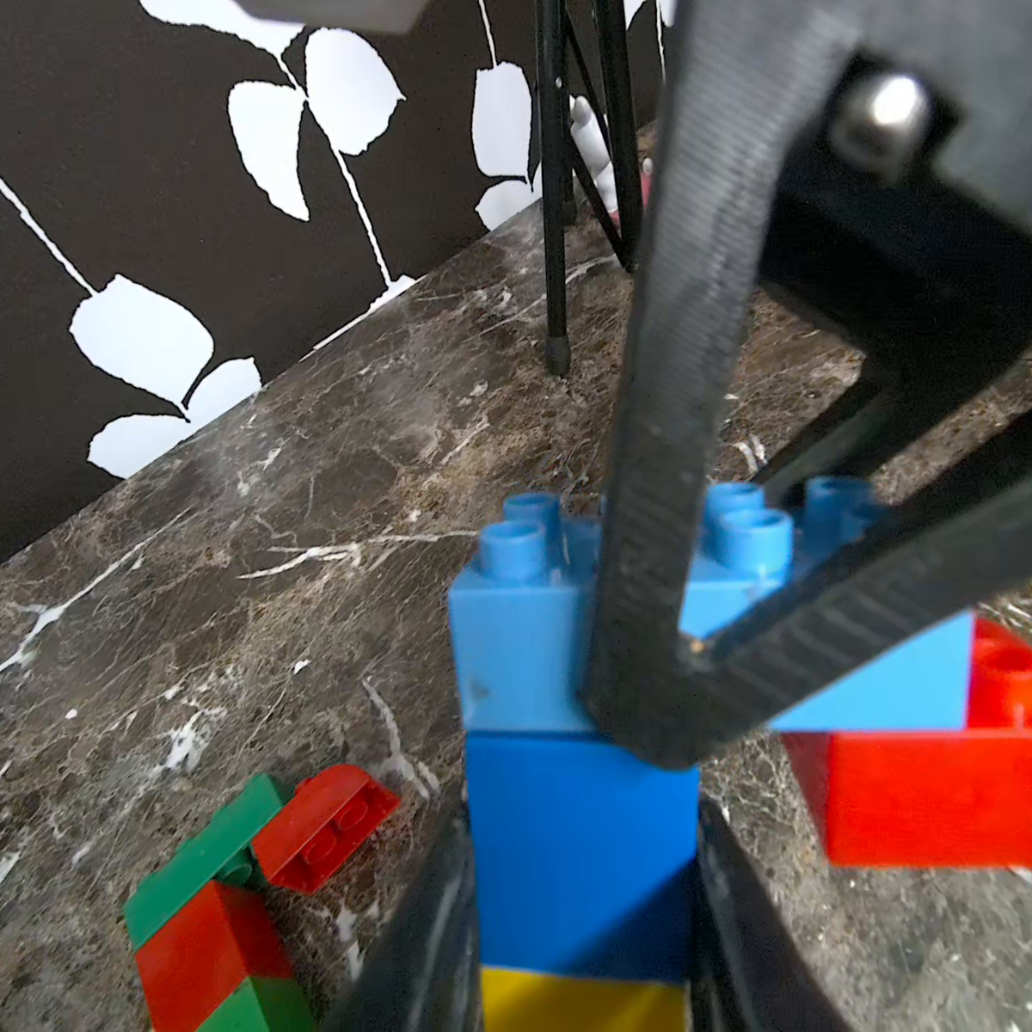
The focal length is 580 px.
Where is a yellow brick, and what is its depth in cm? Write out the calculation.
Position in the image: (531, 1001)
Opposite edges: (483, 999), (685, 999)
Apparent span = 685 - 483 = 202 px
True span: about 2.9 cm
Distance = focal length * true span / apparent span = 580 * 2.9 / 202 = 8.3 cm
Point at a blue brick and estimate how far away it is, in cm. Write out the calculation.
Position in the image: (582, 819)
Opposite edges: (475, 850), (691, 863)
Apparent span = sqrt((691 - 475)^2 + (863 - 850)^2) = 216 px
True span: about 3.0 cm
Distance = focal length * true span / apparent span = 580 * 3.0 / 216 = 8.1 cm
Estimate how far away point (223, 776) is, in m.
0.281
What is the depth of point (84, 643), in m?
0.351
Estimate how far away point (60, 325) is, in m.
0.405
